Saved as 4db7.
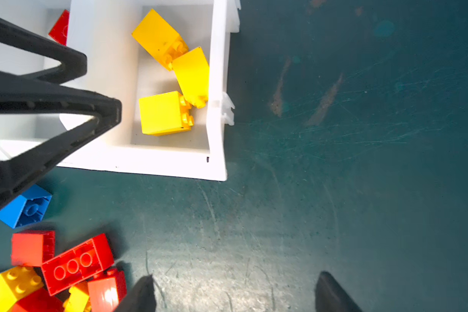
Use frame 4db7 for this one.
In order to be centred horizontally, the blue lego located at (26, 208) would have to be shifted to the right.
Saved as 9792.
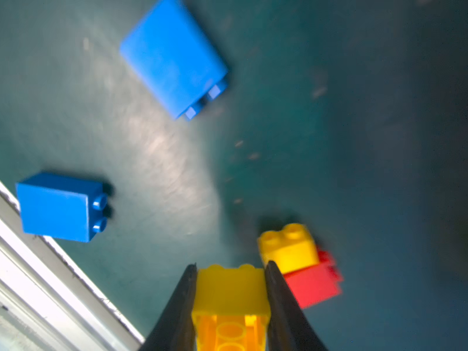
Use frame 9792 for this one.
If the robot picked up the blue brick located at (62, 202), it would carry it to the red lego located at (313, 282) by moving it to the right in the frame.
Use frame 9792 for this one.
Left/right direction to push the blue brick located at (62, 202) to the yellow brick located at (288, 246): right.
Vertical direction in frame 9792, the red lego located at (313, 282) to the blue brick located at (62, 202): up.
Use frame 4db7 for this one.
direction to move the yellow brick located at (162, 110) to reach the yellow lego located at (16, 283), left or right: left
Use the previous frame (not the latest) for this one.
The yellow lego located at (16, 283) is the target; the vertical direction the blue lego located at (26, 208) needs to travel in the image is down.
